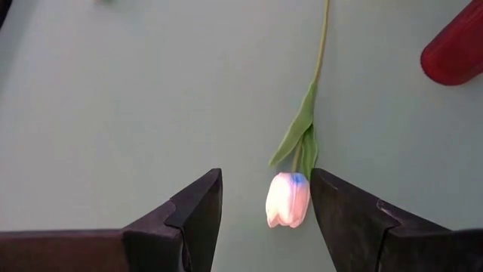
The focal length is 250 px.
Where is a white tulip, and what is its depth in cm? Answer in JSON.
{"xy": [287, 199], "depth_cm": 19.7}
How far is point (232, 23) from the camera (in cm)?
28.0
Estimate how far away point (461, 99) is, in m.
0.24
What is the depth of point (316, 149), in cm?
23.1
